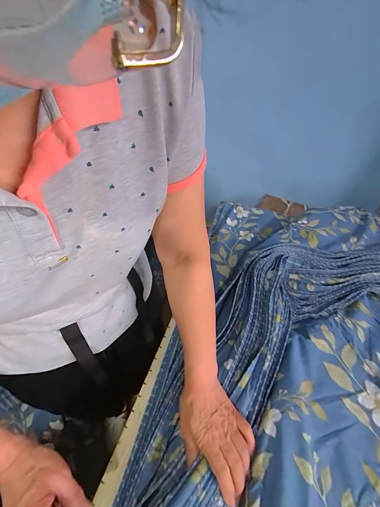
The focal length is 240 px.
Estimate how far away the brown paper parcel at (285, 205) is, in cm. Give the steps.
Endpoints: (260, 199), (303, 212)
True span ~ 27.0 cm
Span in pixels = sqrt((303 - 260)**2 + (212 - 199)**2) = 45 px
Depth = focal length * true span / span in pixels = 240 * 27.0 / 45 = 144.0 cm
